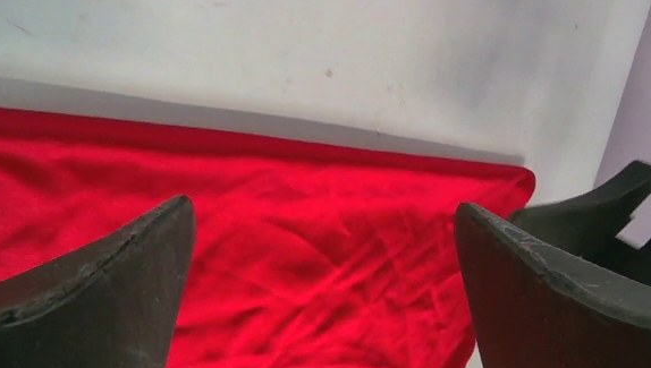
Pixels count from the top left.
(1) Estimate the true distance between pixel (8, 339) and pixel (10, 136).
Solution: ~11.5 centimetres
(2) Estimate the true distance between pixel (301, 14) and pixel (28, 16).
Solution: ~11.5 centimetres
(3) Estimate the true distance between pixel (298, 311) and pixel (62, 22).
Solution: ~20.3 centimetres
(4) How far does pixel (298, 311) lie from the point of view of this shot?
Solution: The camera is 29.6 centimetres from pixel (298, 311).
(5) Less than 10 centimetres from the camera: is that where pixel (10, 136) is? (Y/N)
Solution: N.
(6) Pixel (62, 22) or pixel (8, 339): which one is farther away from the camera?
Solution: Pixel (62, 22), I'd say.
